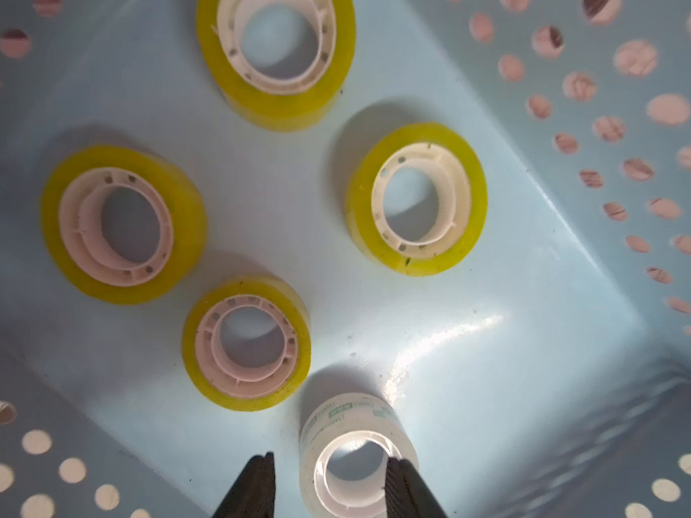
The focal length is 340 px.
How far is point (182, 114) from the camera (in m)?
0.121
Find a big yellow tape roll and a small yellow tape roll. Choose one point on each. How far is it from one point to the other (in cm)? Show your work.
Big yellow tape roll: at (289, 104), depth ~ 10.9 cm
Small yellow tape roll: at (245, 389), depth ~ 12.8 cm
Gap in the image plane ~ 9.2 cm
Depth gap = 12.8 - 10.9 = 1.9 cm
Total distance = sqrt(gap in the image plane**2 + depth gap**2) = sqrt(9.2**2 + 1.9**2) = 9.4 cm
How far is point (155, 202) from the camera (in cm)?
11.1
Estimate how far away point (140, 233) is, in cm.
12.8
